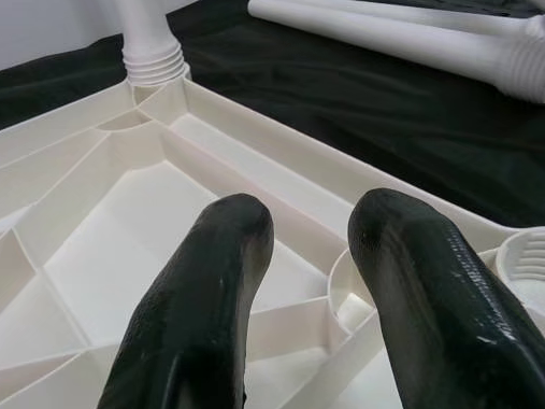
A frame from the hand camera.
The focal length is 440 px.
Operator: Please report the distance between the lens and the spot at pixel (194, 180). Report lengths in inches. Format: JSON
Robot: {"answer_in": 11.7}
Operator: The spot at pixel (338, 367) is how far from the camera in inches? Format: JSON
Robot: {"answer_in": 6.4}
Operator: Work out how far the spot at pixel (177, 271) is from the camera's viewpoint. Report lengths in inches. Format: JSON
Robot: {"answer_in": 2.7}
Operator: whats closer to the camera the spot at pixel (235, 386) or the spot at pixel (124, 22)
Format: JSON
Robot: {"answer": "spot at pixel (235, 386)"}
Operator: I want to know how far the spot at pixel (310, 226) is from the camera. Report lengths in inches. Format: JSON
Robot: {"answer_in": 9.1}
